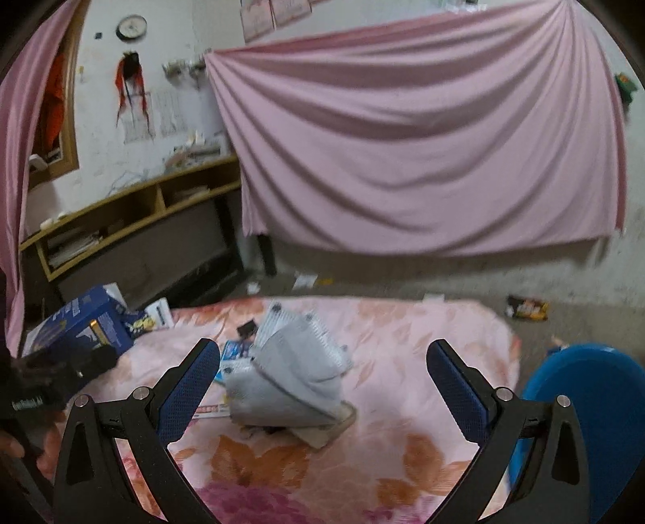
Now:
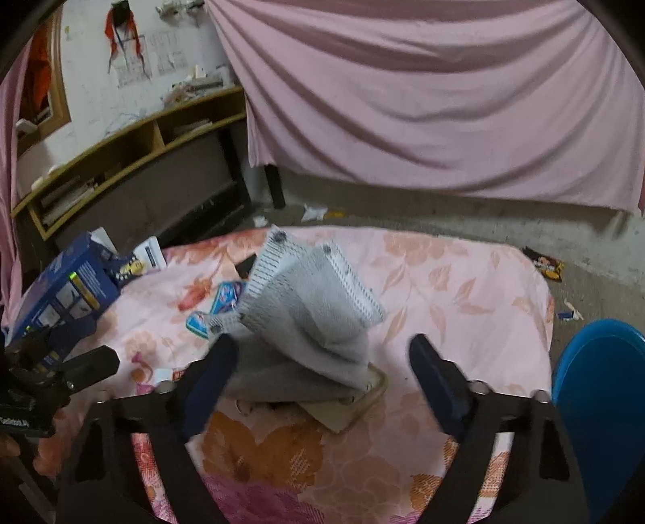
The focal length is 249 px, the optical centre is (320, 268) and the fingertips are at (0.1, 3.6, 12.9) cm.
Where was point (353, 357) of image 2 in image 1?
[330, 394]
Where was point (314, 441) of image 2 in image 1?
[300, 456]
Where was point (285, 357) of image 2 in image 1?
[281, 389]
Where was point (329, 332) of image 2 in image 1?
[311, 373]
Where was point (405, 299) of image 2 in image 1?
[372, 352]
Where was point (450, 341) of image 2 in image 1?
[408, 381]
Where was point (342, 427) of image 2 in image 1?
[322, 445]
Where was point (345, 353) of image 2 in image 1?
[321, 390]
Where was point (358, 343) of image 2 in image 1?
[333, 384]
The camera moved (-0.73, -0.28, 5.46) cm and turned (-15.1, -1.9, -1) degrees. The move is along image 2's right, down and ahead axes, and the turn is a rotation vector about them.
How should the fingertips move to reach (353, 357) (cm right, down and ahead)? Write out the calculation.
In image 1: (330, 394)
Lens distortion: too large to triangulate
Depth by eye ~ 12.5 cm
Right of the camera ~ 1.8 cm
Down from the camera ~ 4.7 cm
From the fingertips = (right, down, depth) - fingertips = (1.8, 4.7, 12.5) - (0.1, 3.6, 12.9) = (1.7, 1.1, -0.4) cm
Between the fingers? yes
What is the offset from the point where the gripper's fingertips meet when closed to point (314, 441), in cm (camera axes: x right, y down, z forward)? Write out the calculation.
In image 1: (300, 456)
Lens distortion: too large to triangulate
Depth by eye ~ 10.9 cm
Right of the camera ~ -0.3 cm
Down from the camera ~ 9.2 cm
From the fingertips = (right, down, depth) - fingertips = (-0.3, 9.2, 10.9) - (0.1, 3.6, 12.9) = (-0.4, 5.6, -2.0) cm
Between the fingers? no
